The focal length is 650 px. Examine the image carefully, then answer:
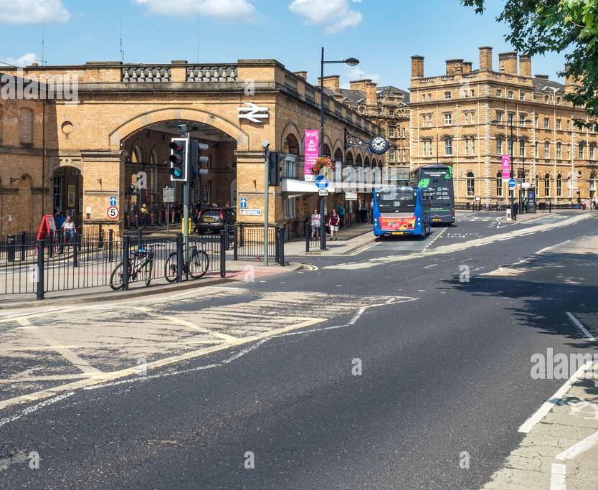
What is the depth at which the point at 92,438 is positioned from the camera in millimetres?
6386

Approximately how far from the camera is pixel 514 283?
17998mm

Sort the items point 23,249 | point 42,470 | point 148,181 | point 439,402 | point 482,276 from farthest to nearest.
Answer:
1. point 148,181
2. point 482,276
3. point 23,249
4. point 439,402
5. point 42,470

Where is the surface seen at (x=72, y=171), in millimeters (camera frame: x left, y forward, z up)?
(11244, 33492, 3724)

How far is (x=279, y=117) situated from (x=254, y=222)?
16.2 ft

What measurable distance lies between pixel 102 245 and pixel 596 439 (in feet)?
53.6

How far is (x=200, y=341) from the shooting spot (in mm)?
10683

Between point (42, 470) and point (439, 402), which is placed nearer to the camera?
point (42, 470)

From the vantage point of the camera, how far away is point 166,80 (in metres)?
30.2

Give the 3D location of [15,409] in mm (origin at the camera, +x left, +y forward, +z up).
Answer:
(2982, 7268, -1728)

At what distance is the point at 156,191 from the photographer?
40.6 metres

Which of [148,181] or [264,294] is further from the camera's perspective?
[148,181]

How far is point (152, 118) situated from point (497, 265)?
17163mm

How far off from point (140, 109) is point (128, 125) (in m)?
0.92

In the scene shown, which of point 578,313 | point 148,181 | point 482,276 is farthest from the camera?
point 148,181

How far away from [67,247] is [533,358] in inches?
540

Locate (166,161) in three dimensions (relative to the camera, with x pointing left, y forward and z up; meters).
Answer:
(8.44, 42.46, 5.37)

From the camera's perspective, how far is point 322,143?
30491mm

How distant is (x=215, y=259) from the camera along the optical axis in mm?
22997

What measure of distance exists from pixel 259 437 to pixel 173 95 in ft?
85.1

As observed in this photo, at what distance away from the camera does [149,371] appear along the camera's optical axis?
8.78 meters

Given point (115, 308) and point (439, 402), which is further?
point (115, 308)

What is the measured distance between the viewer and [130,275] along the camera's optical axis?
1715 cm
